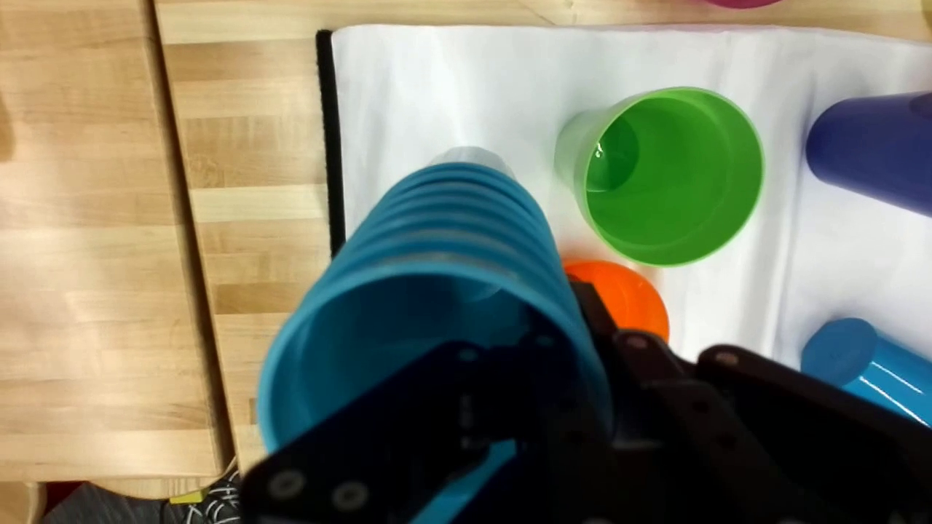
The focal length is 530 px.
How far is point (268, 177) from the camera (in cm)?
41.5
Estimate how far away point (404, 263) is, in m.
0.116
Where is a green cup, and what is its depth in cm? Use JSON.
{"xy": [673, 183], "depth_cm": 34.4}
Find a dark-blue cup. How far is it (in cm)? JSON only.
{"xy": [870, 153], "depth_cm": 33.9}
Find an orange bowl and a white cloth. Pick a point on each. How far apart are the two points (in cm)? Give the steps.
Orange bowl: pixel (630, 298), depth ≈ 41.1 cm
White cloth: pixel (451, 81), depth ≈ 39.2 cm
Gap in the image plane ≈ 21.1 cm
Depth gap = 41.1 − 39.2 = 1.9 cm
Distance = √(gap in the image plane² + depth gap²) = √(21.1² + 1.9²) = 21.2 cm
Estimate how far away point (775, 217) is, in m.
0.424
